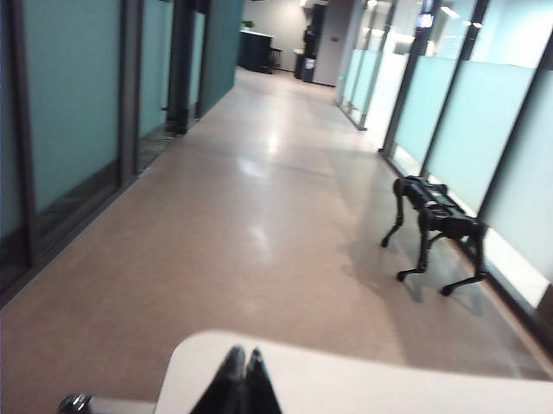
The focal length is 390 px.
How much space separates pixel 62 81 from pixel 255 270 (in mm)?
1143

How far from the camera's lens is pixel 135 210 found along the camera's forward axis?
88.33 inches

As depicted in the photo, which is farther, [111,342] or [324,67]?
[324,67]

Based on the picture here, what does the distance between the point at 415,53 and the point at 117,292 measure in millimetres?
3438

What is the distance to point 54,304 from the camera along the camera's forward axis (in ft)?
4.755

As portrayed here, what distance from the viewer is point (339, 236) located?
2377 mm

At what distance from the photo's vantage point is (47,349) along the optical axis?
1255 millimetres

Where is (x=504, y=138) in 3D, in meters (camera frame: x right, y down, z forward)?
(1.258, -0.399, 2.253)

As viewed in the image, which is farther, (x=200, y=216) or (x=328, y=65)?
(x=328, y=65)

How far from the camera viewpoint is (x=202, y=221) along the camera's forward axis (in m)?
2.266

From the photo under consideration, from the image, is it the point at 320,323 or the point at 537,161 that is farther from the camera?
the point at 537,161

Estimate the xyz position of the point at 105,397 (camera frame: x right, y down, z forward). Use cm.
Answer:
(-51.5, 54.9, 114.2)

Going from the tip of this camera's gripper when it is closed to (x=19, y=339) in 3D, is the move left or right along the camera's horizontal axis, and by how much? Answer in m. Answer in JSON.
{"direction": "left", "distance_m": 0.845}

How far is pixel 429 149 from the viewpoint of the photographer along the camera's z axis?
3176mm

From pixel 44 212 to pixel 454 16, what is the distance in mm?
3252

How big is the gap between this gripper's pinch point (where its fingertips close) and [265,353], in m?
0.358

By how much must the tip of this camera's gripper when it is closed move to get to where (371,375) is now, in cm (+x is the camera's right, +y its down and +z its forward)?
(10.6, 14.5, 33.5)

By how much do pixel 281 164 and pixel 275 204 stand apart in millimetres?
895

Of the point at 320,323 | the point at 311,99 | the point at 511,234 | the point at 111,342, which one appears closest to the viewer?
the point at 111,342

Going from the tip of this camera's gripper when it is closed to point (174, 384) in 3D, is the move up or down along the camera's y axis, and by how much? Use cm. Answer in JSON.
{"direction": "down", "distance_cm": 13.0}

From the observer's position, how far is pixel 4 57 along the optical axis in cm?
119.3

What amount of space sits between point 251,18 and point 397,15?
9.933 feet

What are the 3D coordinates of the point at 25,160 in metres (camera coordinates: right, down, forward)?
(-0.901, -0.166, 1.376)

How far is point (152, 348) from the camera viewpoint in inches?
52.80

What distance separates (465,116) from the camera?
2.723 m

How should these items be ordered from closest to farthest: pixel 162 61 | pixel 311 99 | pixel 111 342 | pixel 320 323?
pixel 111 342 → pixel 320 323 → pixel 162 61 → pixel 311 99

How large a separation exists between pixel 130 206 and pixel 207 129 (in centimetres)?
203.9
